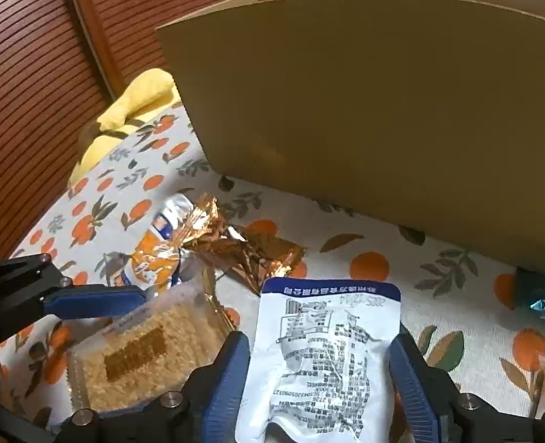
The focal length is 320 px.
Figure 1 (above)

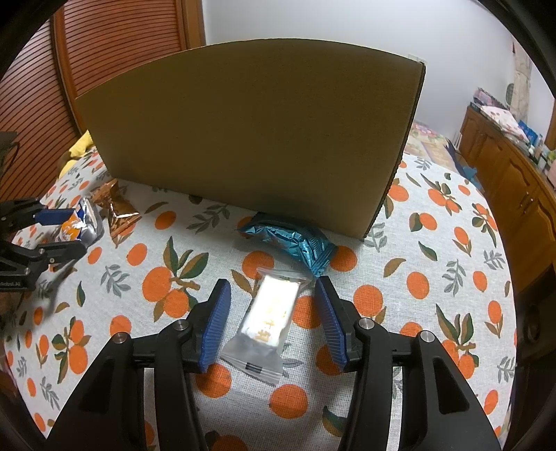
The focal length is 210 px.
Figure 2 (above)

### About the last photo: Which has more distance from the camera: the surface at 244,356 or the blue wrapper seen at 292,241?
blue wrapper seen at 292,241

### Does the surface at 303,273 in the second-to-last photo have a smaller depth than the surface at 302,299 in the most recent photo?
no

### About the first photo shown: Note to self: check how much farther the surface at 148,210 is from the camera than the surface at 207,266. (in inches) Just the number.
2.7

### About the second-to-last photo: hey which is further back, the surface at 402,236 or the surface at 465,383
surface at 402,236

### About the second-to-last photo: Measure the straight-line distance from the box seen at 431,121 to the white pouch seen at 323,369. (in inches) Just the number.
4.2

